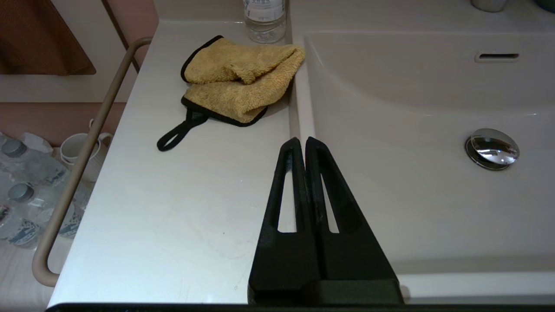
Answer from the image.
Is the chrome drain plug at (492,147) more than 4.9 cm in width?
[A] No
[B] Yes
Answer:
[B] Yes
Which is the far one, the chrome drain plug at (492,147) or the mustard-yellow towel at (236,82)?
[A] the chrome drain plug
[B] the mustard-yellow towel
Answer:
[A] the chrome drain plug
